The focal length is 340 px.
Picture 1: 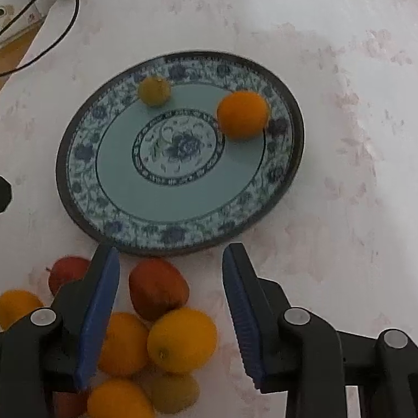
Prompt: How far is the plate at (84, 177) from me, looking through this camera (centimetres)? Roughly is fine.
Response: 24 centimeters.

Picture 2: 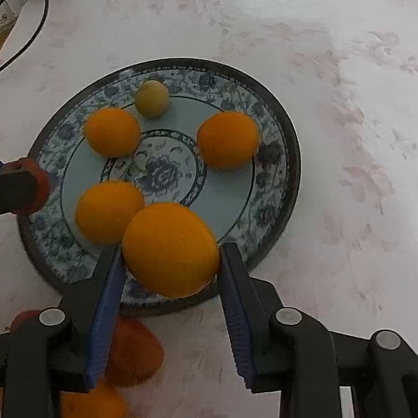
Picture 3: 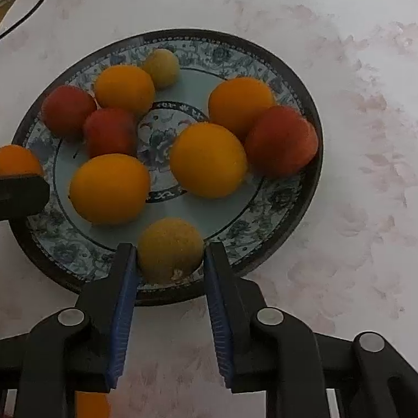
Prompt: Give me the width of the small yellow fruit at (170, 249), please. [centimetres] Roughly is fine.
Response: 2 centimeters.

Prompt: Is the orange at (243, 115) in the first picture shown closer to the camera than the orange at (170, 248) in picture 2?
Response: No.

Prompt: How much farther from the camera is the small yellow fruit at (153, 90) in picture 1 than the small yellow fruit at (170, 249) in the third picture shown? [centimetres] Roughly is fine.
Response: 15 centimeters.

